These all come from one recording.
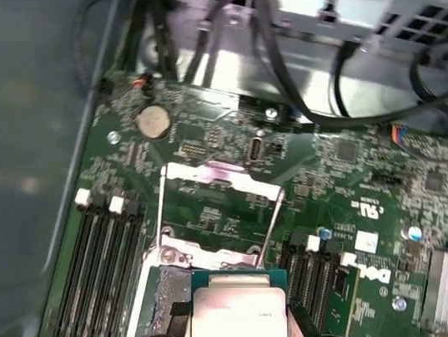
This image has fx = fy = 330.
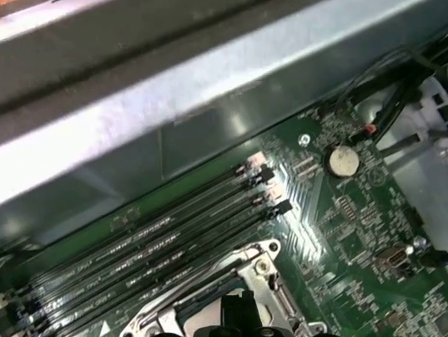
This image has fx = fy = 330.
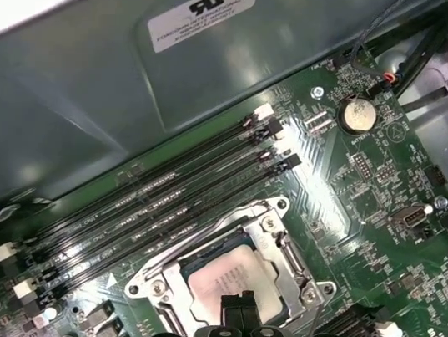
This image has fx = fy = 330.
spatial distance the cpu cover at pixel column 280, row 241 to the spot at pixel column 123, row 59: 134 mm.
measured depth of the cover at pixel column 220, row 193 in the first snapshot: 207 mm.
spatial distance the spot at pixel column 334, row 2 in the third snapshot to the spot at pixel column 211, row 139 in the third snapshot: 91 mm.
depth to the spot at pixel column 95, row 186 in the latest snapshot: 179 mm.
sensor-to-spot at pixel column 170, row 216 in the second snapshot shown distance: 186 mm.
